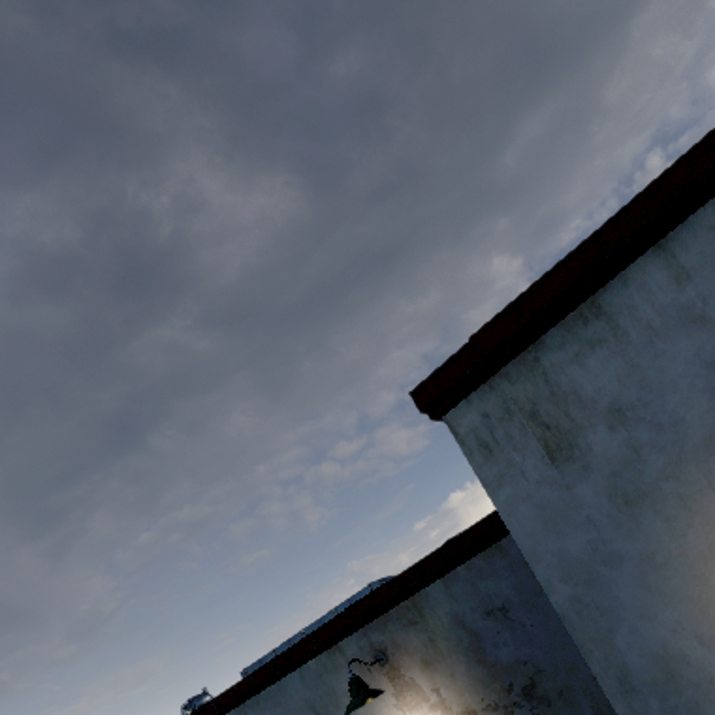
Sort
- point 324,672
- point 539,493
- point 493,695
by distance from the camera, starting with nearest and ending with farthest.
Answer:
point 539,493, point 493,695, point 324,672

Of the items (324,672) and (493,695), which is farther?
(324,672)

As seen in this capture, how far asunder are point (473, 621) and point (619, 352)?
3462mm

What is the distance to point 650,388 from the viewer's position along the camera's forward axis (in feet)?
10.5

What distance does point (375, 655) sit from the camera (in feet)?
20.6

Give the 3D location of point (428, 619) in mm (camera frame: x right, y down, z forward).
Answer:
(734, 2728, 5870)

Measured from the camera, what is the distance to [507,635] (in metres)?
5.29

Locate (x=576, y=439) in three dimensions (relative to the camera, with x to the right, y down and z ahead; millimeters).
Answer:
(1333, 496, 3452)

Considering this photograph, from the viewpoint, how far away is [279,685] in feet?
23.6

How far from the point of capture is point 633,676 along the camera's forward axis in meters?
3.10

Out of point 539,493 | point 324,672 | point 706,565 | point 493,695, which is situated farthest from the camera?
point 324,672

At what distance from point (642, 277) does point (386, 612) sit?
4530 millimetres

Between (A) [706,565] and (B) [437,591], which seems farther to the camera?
(B) [437,591]

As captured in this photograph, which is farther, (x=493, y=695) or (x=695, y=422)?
(x=493, y=695)

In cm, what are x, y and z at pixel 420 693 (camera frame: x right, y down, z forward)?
(66, 355, 587)

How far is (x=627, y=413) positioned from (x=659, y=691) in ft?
5.36

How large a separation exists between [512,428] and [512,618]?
2580 mm

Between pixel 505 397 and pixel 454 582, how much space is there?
277cm

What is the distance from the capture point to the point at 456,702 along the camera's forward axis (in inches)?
220

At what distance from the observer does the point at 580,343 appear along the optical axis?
137 inches

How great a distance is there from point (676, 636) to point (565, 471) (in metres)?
1.14

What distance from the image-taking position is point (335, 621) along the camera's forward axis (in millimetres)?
6551

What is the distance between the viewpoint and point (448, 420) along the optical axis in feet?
13.3
